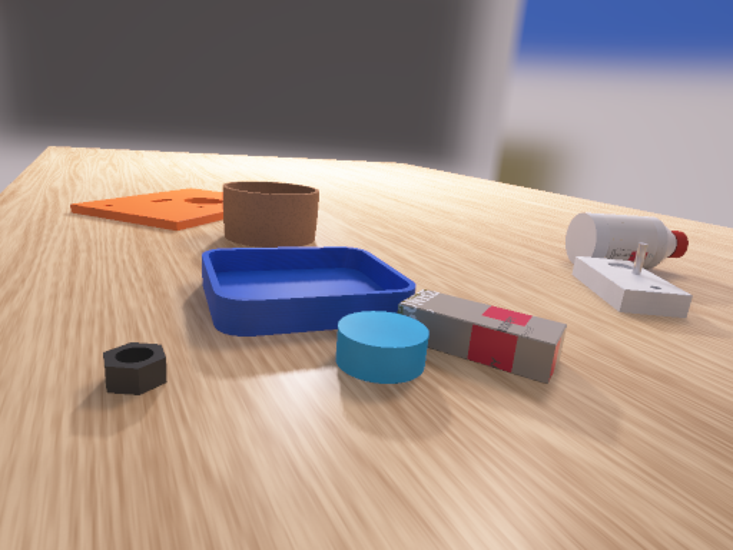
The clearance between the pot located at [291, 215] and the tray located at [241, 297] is 8.4cm.
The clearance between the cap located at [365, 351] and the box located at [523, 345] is 0.9cm.
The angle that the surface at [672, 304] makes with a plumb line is 0°.
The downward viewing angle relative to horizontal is 17°.
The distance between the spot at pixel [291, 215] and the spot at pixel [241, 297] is 16.9cm.
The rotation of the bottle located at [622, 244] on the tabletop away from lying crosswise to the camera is 8°.
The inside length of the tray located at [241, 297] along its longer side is 12.6cm.
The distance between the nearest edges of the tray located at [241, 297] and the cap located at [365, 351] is 2.3cm.
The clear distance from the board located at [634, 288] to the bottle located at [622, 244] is 1.5cm.
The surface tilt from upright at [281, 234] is 4°.
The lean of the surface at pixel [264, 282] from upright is 90°.
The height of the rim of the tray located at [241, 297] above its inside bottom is 1.8cm.
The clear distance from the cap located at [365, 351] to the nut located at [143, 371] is 8.6cm.
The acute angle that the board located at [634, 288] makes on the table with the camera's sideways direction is 88°.
